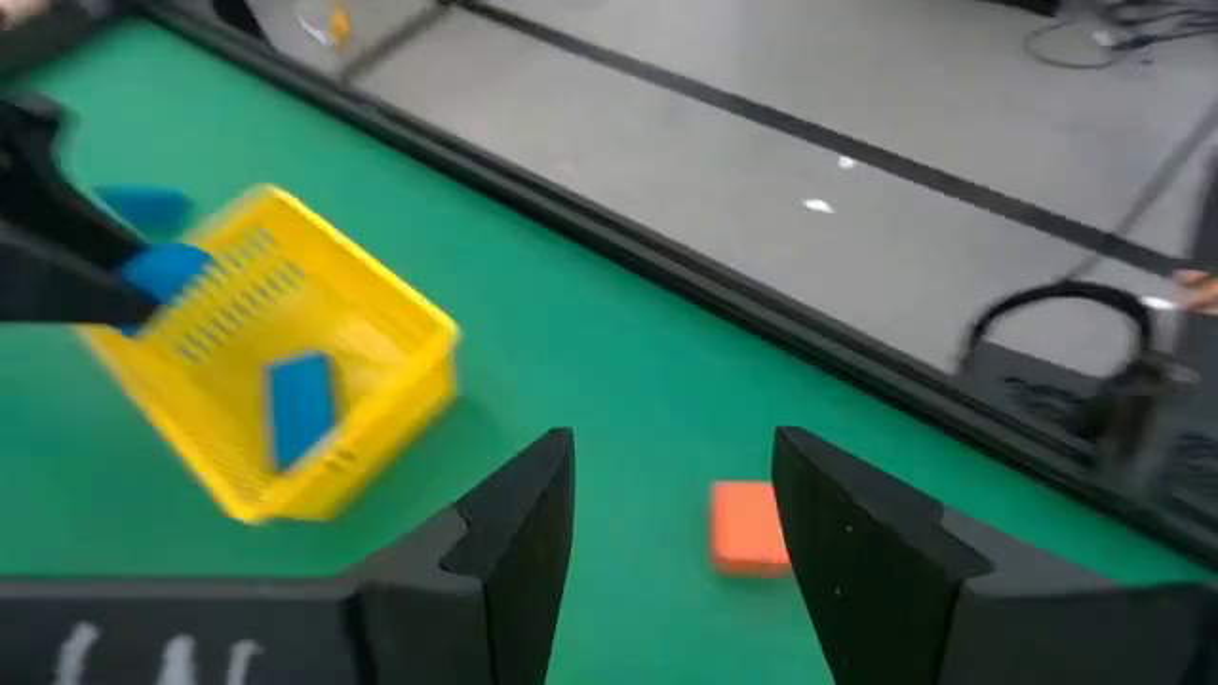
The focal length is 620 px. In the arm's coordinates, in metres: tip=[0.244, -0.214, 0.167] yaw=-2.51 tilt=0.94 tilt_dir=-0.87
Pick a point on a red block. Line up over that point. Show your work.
Red block: at (748, 528)
Going straight down, the gripper lands at: (679, 622)
Offset right in the picture ≈ 0.030 m
Offset up in the picture ≈ 0.029 m
Picture right, in the arm's axes = (cos(yaw), sin(yaw)) = (cos(-2.51), sin(-2.51)) = (-0.807, -0.590)
Picture up, in the arm's axes = (-sin(yaw), cos(yaw)) = (0.590, -0.807)
Move = offset right × picture right + offset up × picture up = 0.030 × (-0.807, -0.590) + 0.029 × (0.590, -0.807) = (-0.007, -0.041) m
New position = tip + move = (0.244, -0.214) + (-0.007, -0.041) = (0.237, -0.255) m
Length of the move = √((-0.007)² + (-0.041)²) = 0.042 m
Lined up to begin with (within 0.02 m)? 0.042 ≥ 0.02, so no
